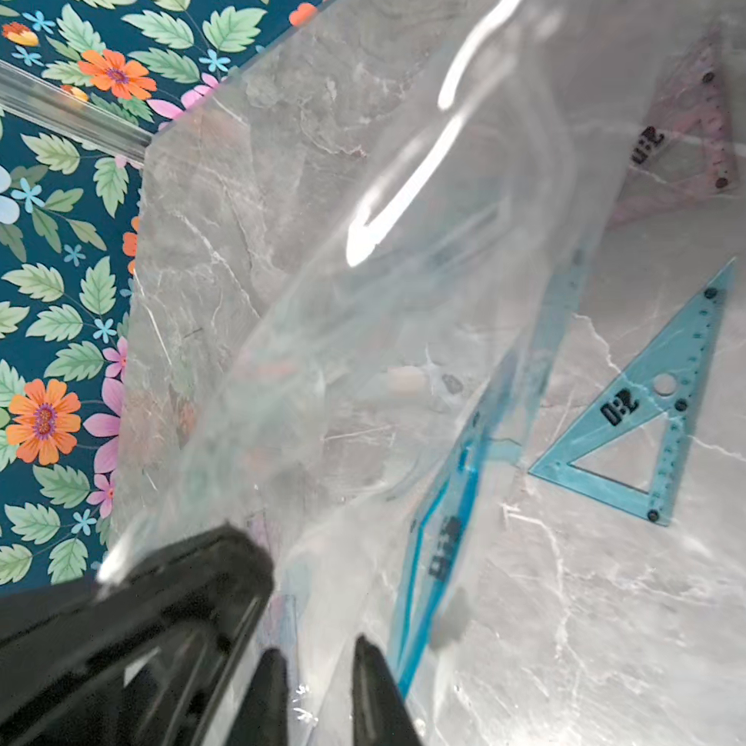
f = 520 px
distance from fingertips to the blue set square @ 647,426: 22 cm
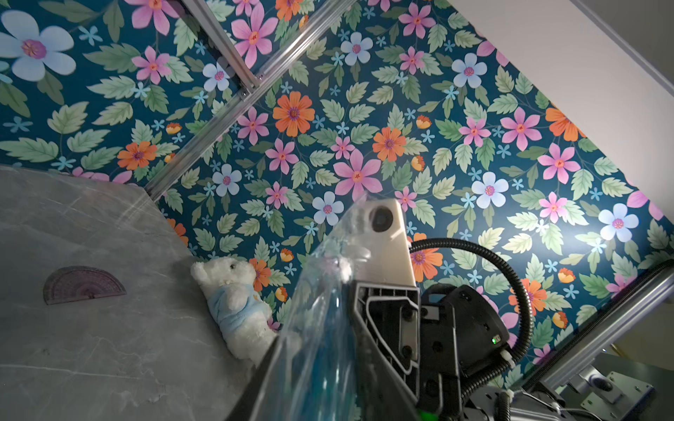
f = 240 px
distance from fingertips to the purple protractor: 45 cm
